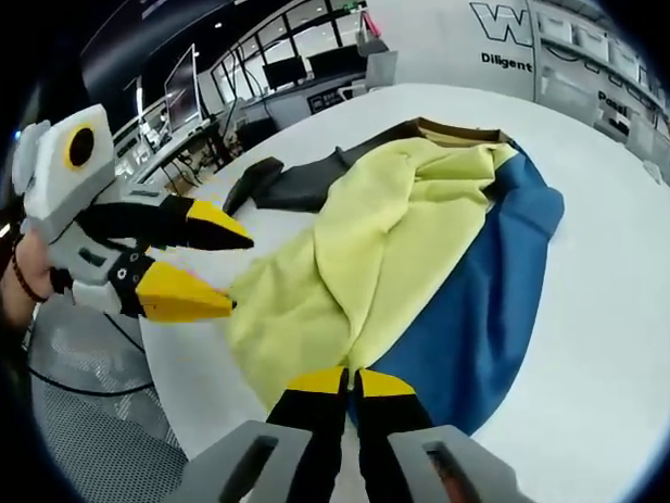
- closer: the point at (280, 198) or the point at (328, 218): The point at (328, 218)
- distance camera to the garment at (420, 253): 16.7 centimetres
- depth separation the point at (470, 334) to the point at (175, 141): 33.4 centimetres
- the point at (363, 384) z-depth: 8.3 centimetres
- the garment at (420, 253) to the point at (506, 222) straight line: 8.5 centimetres
